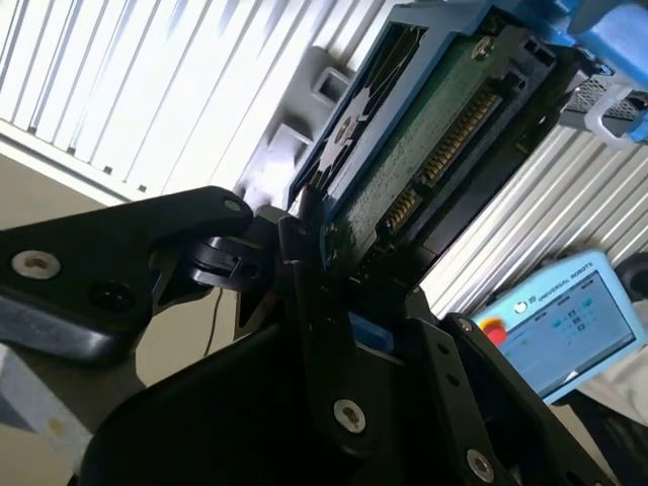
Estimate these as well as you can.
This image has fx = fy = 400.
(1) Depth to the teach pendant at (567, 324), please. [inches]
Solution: Along the camera's viewing axis, the teach pendant at (567, 324) is 21.4 inches out.
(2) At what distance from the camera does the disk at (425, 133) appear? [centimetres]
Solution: The disk at (425, 133) is at a depth of 10.8 centimetres.
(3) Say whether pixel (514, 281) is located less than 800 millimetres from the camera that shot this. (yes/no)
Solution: yes
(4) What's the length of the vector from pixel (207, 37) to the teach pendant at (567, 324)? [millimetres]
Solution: Measured point to point, pixel (207, 37) and the teach pendant at (567, 324) are 569 millimetres apart.
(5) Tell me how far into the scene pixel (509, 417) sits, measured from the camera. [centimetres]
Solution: In camera coordinates, pixel (509, 417) has a depth of 9.5 centimetres.
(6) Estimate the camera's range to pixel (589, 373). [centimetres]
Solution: In camera coordinates, pixel (589, 373) has a depth of 58.4 centimetres.
